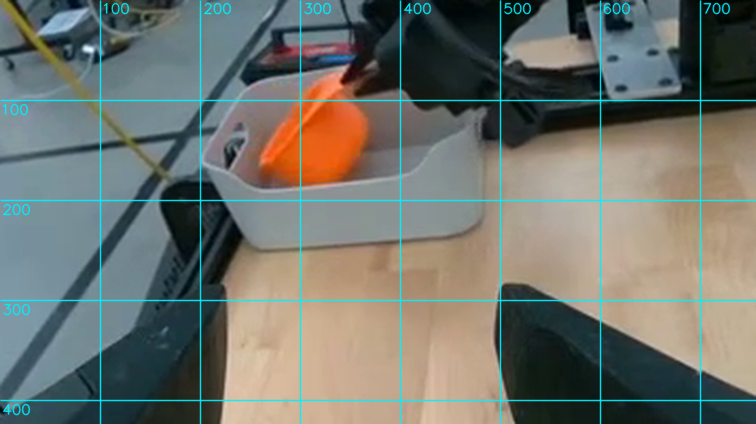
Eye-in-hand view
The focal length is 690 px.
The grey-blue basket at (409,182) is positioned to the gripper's right.
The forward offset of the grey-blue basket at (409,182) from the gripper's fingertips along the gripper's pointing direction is 32.5 cm.
